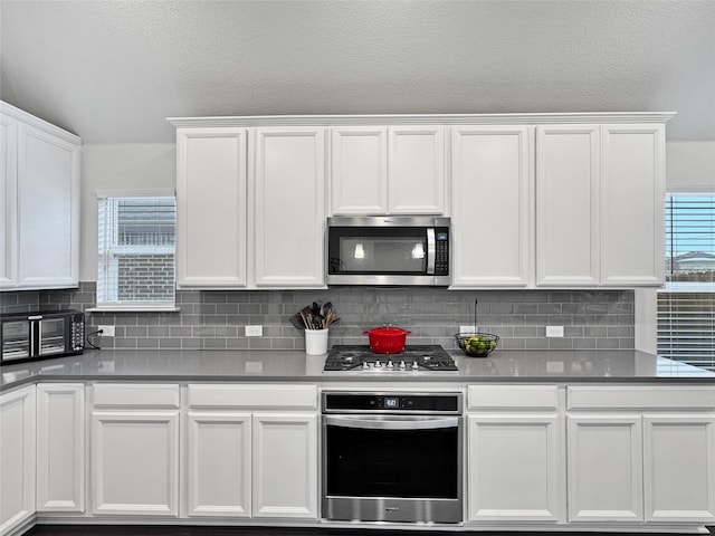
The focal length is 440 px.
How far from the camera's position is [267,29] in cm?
257

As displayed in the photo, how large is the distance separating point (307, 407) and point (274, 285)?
81cm

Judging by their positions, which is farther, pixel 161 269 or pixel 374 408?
pixel 161 269

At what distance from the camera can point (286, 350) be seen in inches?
128

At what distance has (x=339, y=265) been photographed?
2822mm

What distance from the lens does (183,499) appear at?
8.27ft

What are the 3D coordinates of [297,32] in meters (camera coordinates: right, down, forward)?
(-0.35, -1.37, 2.58)

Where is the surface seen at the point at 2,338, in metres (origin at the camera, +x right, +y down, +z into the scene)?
(-2.15, 0.43, 2.69)

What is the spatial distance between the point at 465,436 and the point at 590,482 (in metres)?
0.74

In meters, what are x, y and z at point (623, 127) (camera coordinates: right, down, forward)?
(1.68, -0.89, 2.81)

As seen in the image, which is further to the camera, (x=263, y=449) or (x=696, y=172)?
(x=696, y=172)

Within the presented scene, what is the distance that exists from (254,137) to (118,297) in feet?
5.36

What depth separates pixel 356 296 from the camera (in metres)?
3.25

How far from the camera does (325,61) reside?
2727 millimetres

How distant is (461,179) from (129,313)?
2.57 metres

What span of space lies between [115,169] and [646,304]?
13.2 feet

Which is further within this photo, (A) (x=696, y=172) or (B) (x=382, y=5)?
(A) (x=696, y=172)

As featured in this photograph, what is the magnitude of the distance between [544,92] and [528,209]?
2.57 ft

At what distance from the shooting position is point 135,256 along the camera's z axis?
11.1 ft

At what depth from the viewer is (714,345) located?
3.33 meters

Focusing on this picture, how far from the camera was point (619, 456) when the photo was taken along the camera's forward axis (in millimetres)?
2477
